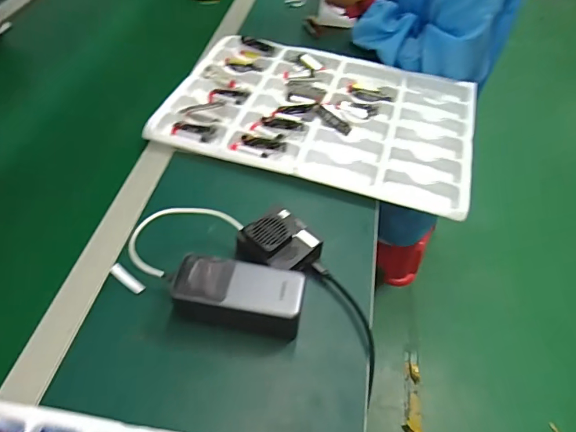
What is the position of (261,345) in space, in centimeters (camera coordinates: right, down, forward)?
(-2.7, 13.5, 44.1)

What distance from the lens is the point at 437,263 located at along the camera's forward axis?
246.0 cm

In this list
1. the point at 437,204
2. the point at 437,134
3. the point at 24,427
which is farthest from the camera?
the point at 437,134

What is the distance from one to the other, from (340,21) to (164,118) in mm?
402

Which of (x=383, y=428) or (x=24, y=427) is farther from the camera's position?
(x=383, y=428)

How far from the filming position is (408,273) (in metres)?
1.343

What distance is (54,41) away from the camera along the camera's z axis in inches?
33.33

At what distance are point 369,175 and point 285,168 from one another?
11.6 cm

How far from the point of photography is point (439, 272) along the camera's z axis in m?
2.448

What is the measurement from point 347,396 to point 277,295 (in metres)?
0.117

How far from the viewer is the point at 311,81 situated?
0.708 metres

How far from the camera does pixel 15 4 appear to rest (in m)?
0.837

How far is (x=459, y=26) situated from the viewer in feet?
2.180

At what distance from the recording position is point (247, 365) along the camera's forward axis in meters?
0.431

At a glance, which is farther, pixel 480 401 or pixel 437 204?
pixel 480 401

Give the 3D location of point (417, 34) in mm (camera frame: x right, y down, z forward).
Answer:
(232, -325, 759)

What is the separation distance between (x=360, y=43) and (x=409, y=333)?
84.1cm

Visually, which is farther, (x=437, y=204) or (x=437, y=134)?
(x=437, y=134)

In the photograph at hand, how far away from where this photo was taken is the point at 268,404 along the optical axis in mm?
404

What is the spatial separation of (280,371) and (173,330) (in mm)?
119

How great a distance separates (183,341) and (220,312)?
4.7 cm

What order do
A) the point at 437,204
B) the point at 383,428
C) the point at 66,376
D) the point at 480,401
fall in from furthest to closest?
the point at 480,401 > the point at 383,428 > the point at 437,204 > the point at 66,376

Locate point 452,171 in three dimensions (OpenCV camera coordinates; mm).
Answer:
(232, -62, 596)
